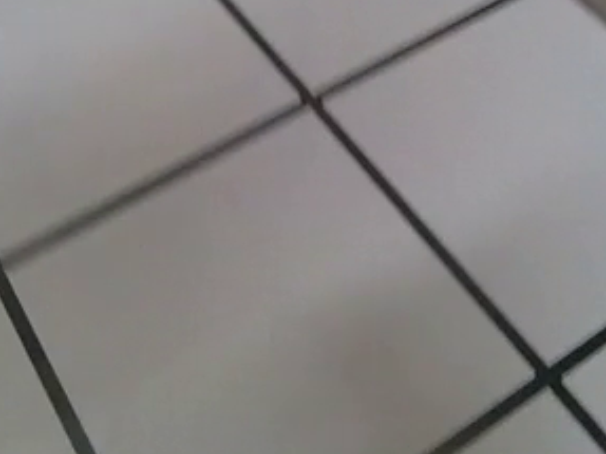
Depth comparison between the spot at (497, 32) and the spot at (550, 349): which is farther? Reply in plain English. The farther one is the spot at (497, 32).
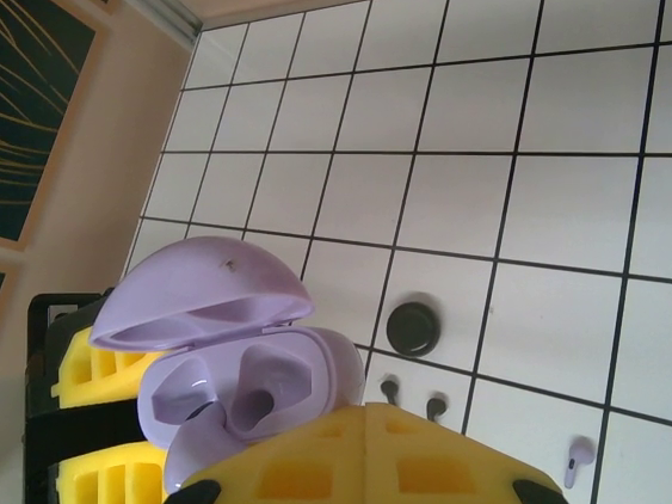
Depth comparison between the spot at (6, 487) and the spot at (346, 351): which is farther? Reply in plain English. The farther one is the spot at (6, 487).
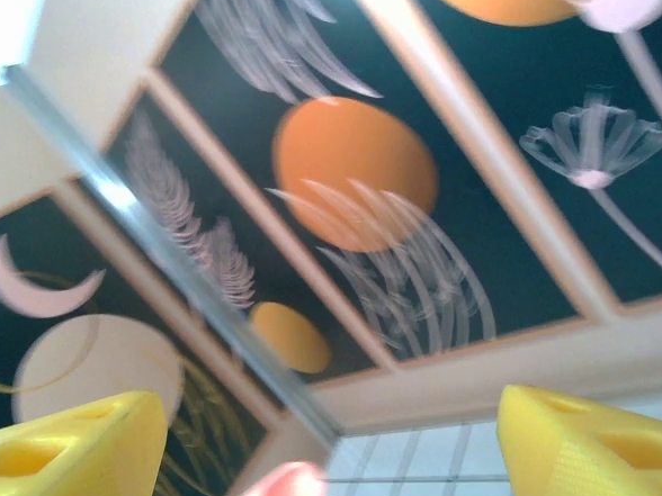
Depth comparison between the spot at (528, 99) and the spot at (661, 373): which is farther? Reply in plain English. The farther one is the spot at (661, 373).
